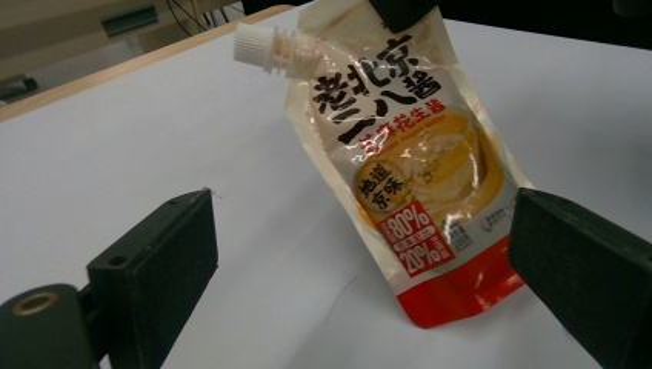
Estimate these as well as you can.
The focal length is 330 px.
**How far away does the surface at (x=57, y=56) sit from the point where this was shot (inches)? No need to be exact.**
41 in.

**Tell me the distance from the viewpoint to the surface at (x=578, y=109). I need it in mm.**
289 mm.

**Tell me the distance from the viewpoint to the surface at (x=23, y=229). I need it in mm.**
206 mm.

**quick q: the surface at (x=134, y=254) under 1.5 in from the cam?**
No.

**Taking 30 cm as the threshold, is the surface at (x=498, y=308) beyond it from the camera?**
No.

